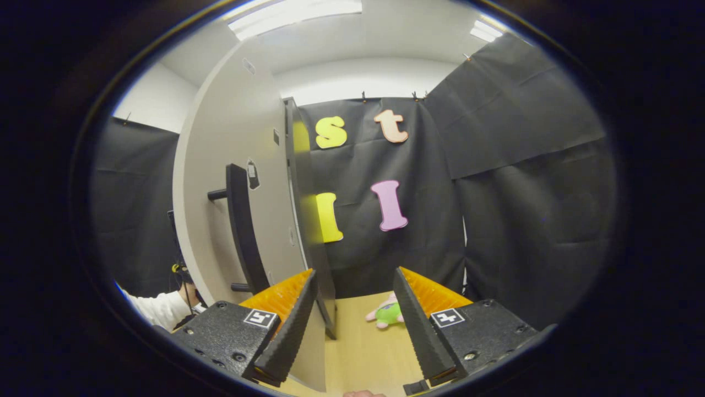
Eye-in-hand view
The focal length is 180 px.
What depth would a depth sensor at the camera report for the point at x=336, y=268, in cm? -> 90.6 cm
The point at x=448, y=220 is how far from the camera, in cm? -> 88.3 cm
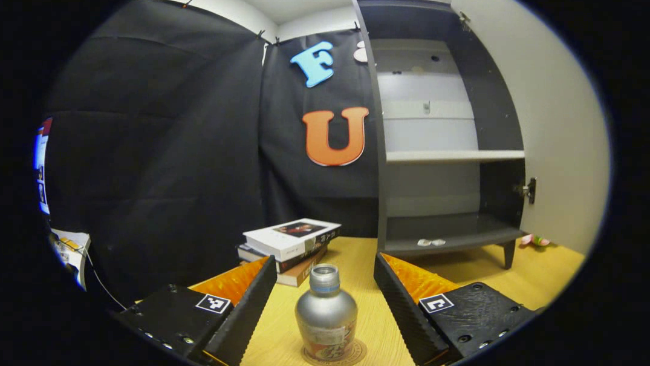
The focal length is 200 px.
What depth would a depth sensor at the camera report for the dark cabinet at pixel x=446, y=135, in cm? -> 53.9 cm
The point at x=338, y=98 is how far from the camera, in cm? -> 84.1 cm
